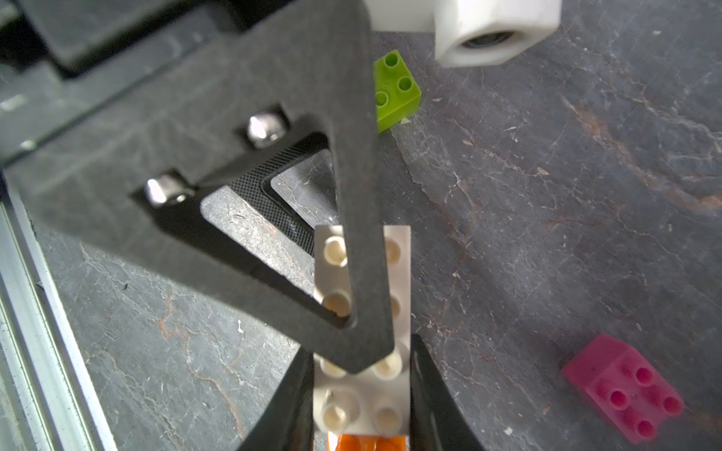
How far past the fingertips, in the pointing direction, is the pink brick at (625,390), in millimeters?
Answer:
16 mm
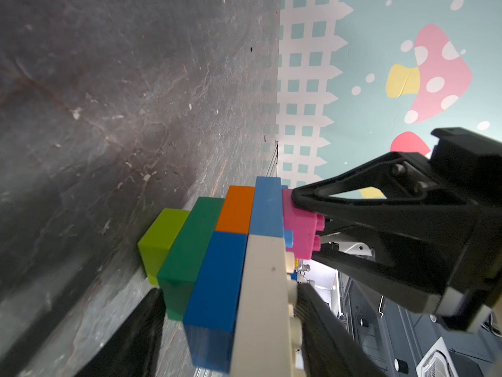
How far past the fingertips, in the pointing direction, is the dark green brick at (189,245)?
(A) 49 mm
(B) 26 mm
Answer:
B
